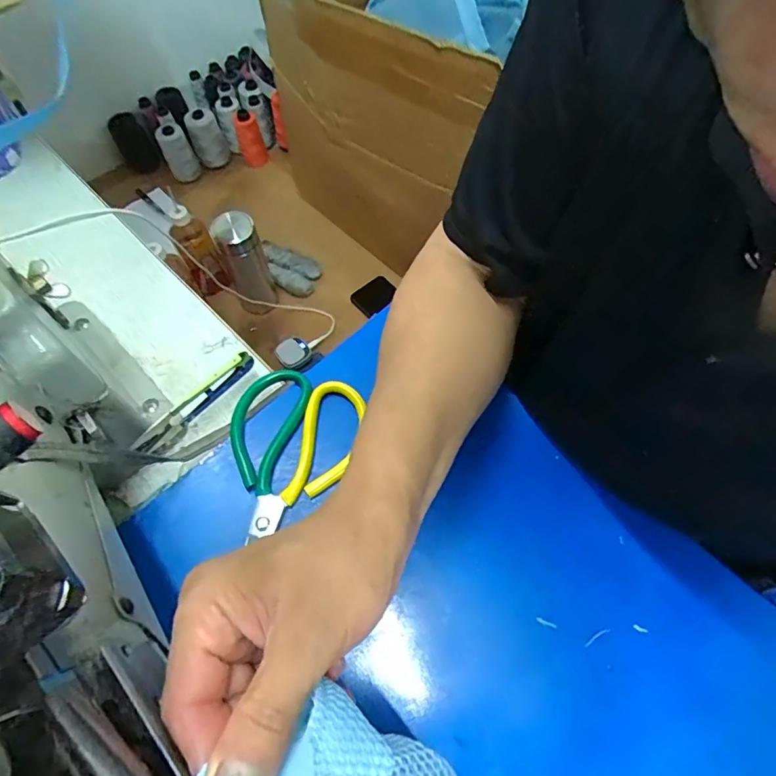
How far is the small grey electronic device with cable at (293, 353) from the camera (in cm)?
88.6
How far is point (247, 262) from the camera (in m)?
0.812
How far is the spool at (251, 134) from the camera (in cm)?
101.5
